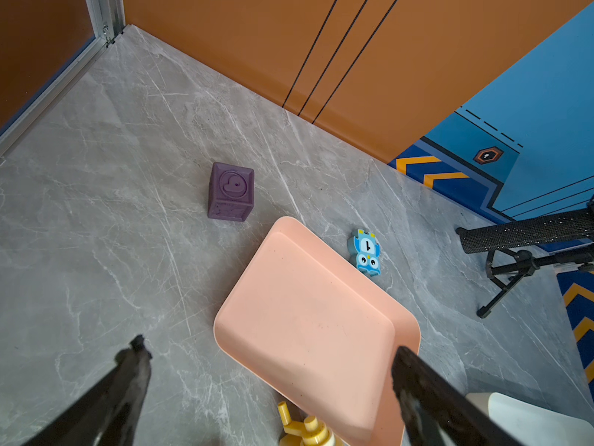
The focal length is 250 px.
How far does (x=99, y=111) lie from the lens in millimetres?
324

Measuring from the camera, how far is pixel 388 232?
495 mm

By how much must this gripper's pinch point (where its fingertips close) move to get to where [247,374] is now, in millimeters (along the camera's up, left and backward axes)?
(-122, 52, -204)

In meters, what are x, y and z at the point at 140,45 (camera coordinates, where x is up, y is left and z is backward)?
(0.279, 0.263, -0.392)

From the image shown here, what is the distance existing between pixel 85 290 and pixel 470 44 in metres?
0.589

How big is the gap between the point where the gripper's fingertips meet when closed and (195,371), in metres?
0.236

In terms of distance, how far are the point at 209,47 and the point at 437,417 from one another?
0.537 meters

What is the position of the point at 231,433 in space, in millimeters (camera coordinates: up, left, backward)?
(-217, 73, -273)

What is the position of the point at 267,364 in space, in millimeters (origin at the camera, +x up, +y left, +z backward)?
(-166, 38, -314)

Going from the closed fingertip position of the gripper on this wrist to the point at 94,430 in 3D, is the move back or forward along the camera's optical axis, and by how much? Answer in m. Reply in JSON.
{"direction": "back", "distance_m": 0.036}

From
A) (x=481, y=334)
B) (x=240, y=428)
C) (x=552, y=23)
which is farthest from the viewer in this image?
(x=481, y=334)

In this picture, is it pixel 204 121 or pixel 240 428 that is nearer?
pixel 240 428

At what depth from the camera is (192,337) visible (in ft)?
0.936

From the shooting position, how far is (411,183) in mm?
581

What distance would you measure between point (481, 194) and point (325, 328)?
0.516m

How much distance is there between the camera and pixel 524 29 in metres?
0.363

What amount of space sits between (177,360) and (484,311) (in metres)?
0.544

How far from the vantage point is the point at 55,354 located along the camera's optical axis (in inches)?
8.90

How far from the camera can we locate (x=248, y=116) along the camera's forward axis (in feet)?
1.451

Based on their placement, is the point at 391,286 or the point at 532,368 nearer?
the point at 391,286

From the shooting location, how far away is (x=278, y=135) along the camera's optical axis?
45.6 cm

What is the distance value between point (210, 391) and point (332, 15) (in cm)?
50.1

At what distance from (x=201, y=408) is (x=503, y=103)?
24.21 inches

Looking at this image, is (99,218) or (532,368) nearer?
(99,218)

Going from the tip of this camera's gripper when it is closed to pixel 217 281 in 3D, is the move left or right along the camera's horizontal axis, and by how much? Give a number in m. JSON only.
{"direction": "left", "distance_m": 0.096}

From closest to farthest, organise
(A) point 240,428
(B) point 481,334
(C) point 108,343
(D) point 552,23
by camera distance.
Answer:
(C) point 108,343
(A) point 240,428
(D) point 552,23
(B) point 481,334

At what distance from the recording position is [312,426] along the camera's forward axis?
0.823 feet
